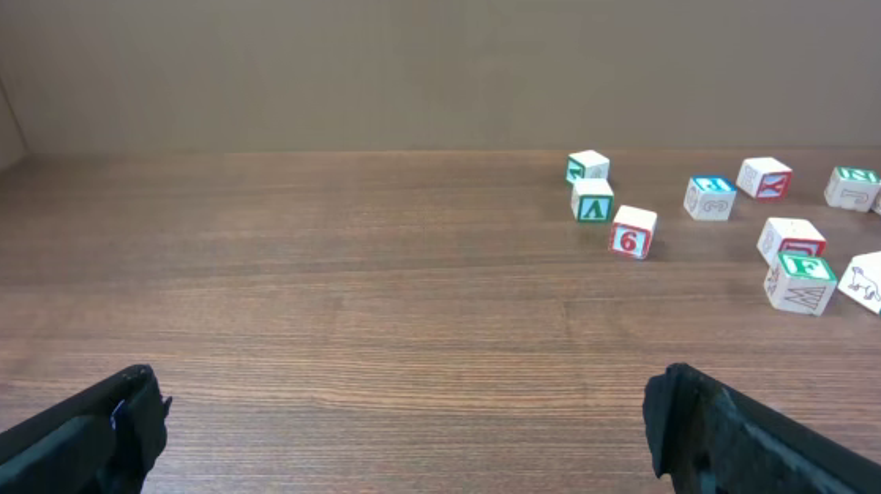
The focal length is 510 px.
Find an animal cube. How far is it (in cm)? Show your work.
Pixel: (799, 283)
Opposite edges: (796, 311), (804, 256)
Apparent span = √((804 − 796)² + (311 − 256)²) = 56 px
Physical span ≈ 3.9 cm
Depth = focal length × physical span / apparent span = 510 × 3.9 / 56 = 35.5 cm
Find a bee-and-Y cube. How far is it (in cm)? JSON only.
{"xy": [788, 235], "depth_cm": 38.7}
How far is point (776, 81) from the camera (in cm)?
56.3
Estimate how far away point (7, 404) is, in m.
0.31
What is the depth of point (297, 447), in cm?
27.6
